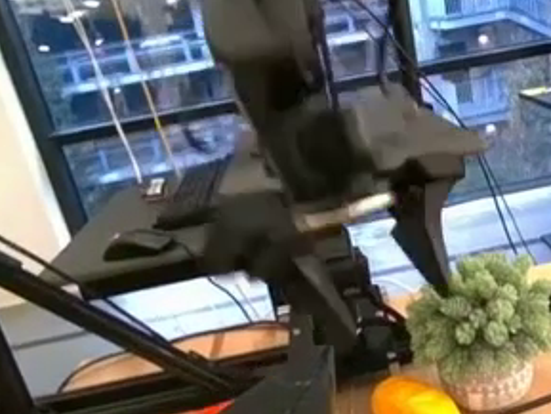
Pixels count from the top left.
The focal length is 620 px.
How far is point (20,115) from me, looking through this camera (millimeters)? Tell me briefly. The estimated depth of point (20,115) from the camera is 3734 mm.
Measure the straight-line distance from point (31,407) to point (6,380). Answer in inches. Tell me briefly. Between point (31,407) and point (6,380), the distance is 1.7 in.
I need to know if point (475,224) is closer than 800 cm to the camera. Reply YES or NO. YES.
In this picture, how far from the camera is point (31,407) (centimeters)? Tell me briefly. The estimated depth of point (31,407) from the camera is 71.3 cm.
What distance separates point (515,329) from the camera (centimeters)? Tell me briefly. Point (515,329) is at a depth of 50.6 cm.
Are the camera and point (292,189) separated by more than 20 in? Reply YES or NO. NO.
